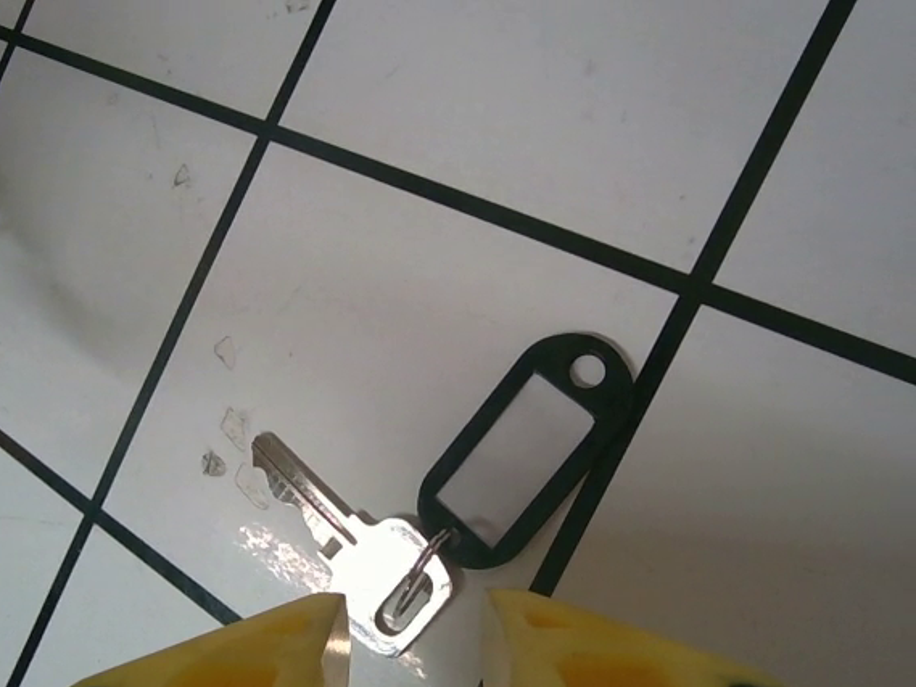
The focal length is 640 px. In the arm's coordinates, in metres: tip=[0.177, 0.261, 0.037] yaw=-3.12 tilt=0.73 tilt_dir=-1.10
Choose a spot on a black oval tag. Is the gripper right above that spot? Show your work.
Black oval tag: pixel (524, 456)
Spot straight below the gripper: (467, 597)
Error right in the image ≈ 0.013 m
Error up in the image ≈ 0.026 m
Image right, in the arm's axes = (cos(yaw), sin(yaw)) = (cos(-3.12), sin(-3.12)) = (-1.000, -0.022)
Image up, in the arm's axes = (-sin(yaw), cos(yaw)) = (0.022, -1.000)
Move = error right × image right + error up × image up = 0.013 × (-1.000, -0.022) + 0.026 × (0.022, -1.000) = (-0.012, -0.026) m
New position = tip + move = (0.177, 0.261) + (-0.012, -0.026) = (0.165, 0.235) m
Distance to move = √((-0.012)² + (-0.026)²) = 0.029 m
Lined up (within 0.02 m)? 0.029 ≥ 0.02, so no
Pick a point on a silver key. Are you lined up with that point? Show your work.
Silver key: pixel (345, 536)
Spot straight below the gripper: (467, 597)
Error right in the image ≈ -0.025 m
Error up in the image ≈ 0.011 m
Image right, in the arm's axes = (cos(yaw), sin(yaw)) = (cos(-3.12), sin(-3.12)) = (-1.000, -0.022)
Image up, in the arm's axes = (-sin(yaw), cos(yaw)) = (0.022, -1.000)
Move = error right × image right + error up × image up = -0.025 × (-1.000, -0.022) + 0.011 × (0.022, -1.000) = (0.025, -0.010) m
New position = tip + move = (0.177, 0.261) + (0.025, -0.010) = (0.202, 0.251) m
Distance to move = √(0.025² + (-0.010)²) = 0.027 m
Lined up (within 0.02 m)? 0.027 ≥ 0.02, so no
